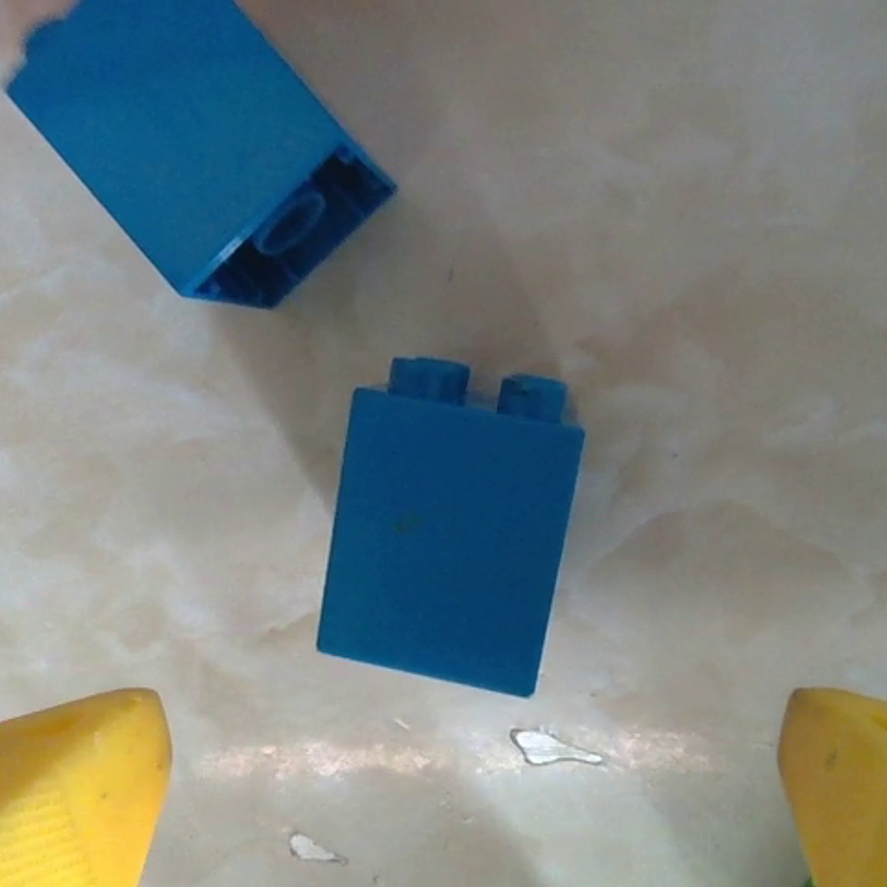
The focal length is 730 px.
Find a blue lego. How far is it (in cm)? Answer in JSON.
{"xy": [169, 102], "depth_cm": 9.6}
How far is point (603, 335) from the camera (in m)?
0.12
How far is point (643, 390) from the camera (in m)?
0.12
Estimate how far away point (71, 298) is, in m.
0.14
